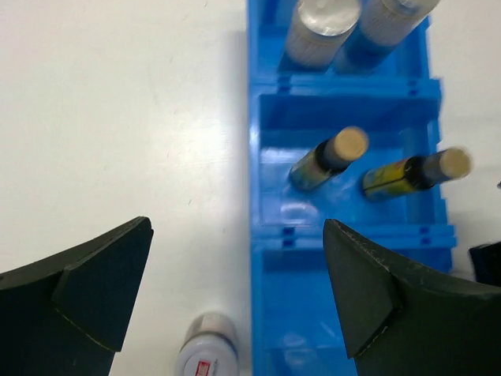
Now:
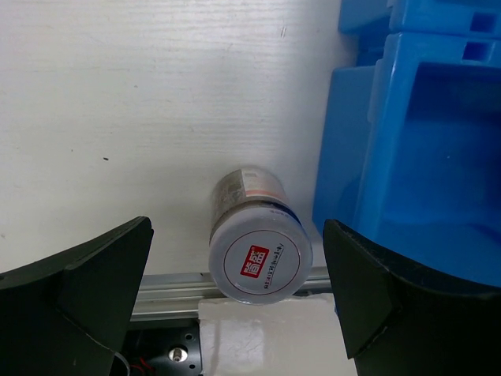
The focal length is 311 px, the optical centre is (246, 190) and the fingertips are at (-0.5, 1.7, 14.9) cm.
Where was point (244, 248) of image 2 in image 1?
[195, 362]
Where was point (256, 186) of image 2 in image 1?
[210, 324]
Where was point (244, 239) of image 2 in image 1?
[195, 356]
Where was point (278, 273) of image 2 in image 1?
out of view
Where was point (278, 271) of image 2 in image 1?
out of view
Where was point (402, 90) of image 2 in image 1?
[258, 265]
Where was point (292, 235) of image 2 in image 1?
[224, 352]
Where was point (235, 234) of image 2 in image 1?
[190, 353]
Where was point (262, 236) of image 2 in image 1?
[206, 355]
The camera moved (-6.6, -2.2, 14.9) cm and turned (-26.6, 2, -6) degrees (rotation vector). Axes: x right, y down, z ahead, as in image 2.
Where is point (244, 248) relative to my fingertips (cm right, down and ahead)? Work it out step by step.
In image 1: (195, 362)
Lens distortion: small
Corrected for the turn = (195, 362) rotated by (26.6, -2, 6) degrees = (182, 198)
Disparity in x = 182 − 244 = -62 px
Pixels from centre = 182 − 246 = -64 px
Depth = (focal length × move right − pixels from centre × move ahead) / disparity = (311 × (-6.6) − (-64) × 14.9) / (-62) = (-2052.6 − (-953.6)) / (-62) = -1099 / (-62) = 17.7 cm
Right of the camera = (x − centre x) × depth / focal length = (244 − 246) × 17.7 / 311 = -0.1 cm
Down from the camera = (y − centre y) × depth / focal length = (248 − 190) × 17.7 / 311 = 3.3 cm
Offset = (right, down, depth) − fingertips = (-0.1, 3.3, 17.7) − (-0.5, 1.7, 14.9) = (0.4, 1.6, 2.8) cm
If I closed now, would that point be between the fingertips? no
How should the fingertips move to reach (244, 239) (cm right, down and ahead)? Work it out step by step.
In image 1: (195, 356)
Lens distortion: small
Corrected for the turn = (195, 356) rotated by (26.6, -2, 6) degrees = (182, 193)
Disparity in x = 182 − 244 = -62 px
Pixels from centre = 182 − 246 = -64 px
Depth = (focal length × move right − pixels from centre × move ahead) / disparity = (311 × (-6.6) − (-64) × 14.9) / (-62) = (-2052.6 − (-953.6)) / (-62) = -1099 / (-62) = 17.7 cm
Right of the camera = (x − centre x) × depth / focal length = (244 − 246) × 17.7 / 311 = -0.1 cm
Down from the camera = (y − centre y) × depth / focal length = (239 − 190) × 17.7 / 311 = 2.8 cm
Offset = (right, down, depth) − fingertips = (-0.1, 2.8, 17.7) − (-0.5, 1.7, 14.9) = (0.4, 1.1, 2.8) cm
If I closed now, would that point be between the fingertips? no
